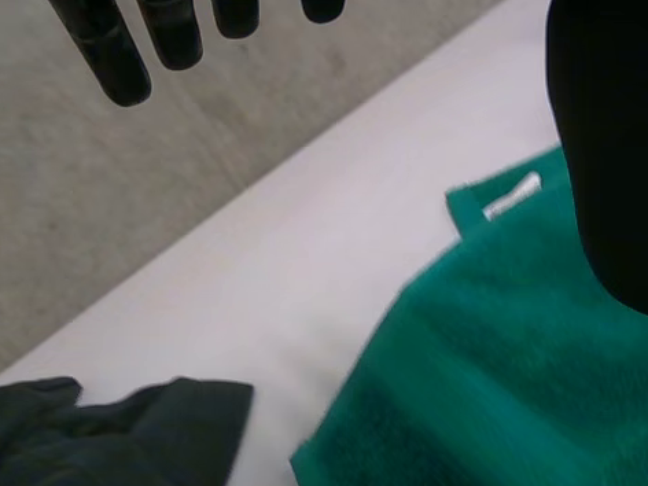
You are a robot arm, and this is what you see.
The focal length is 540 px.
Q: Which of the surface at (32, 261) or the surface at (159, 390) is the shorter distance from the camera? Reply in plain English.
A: From the camera's viewpoint, the closer of the surface at (32, 261) and the surface at (159, 390) is the surface at (159, 390).
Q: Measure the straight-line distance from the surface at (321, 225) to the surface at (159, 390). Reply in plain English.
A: The surface at (321, 225) and the surface at (159, 390) sit about 206 mm from each other.
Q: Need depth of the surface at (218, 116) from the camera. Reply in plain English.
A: The distance between the lens and the surface at (218, 116) is 678 mm.
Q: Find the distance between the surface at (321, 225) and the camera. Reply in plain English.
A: From where the picture was taken, the surface at (321, 225) is about 488 mm away.
